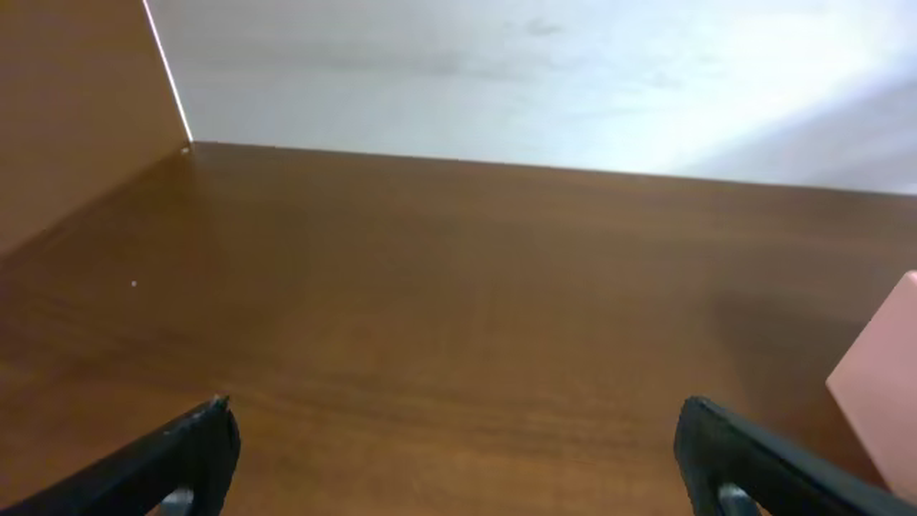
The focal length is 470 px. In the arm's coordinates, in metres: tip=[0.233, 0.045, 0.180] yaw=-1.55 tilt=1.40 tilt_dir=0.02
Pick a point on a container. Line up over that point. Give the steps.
Container: pixel (877, 386)
Where the gripper would land: below the image
Offset right in the image ≈ 0.255 m
Offset up in the image ≈ 0.125 m
Image right, in the arm's axes = (cos(yaw), sin(yaw)) = (cos(-1.55), sin(-1.55)) = (0.021, -1.000)
Image up, in the arm's axes = (-sin(yaw), cos(yaw)) = (1.000, 0.021)
Move = offset right × image right + offset up × image up = 0.255 × (0.021, -1.000) + 0.125 × (1.000, 0.021) = (0.130, -0.252) m
New position = tip + move = (0.233, 0.045) + (0.130, -0.252) = (0.363, -0.207) m
Distance to move = √(0.130² + (-0.252)²) = 0.284 m
Already lined up (within 0.02 m)? 0.284 ≥ 0.02, so no
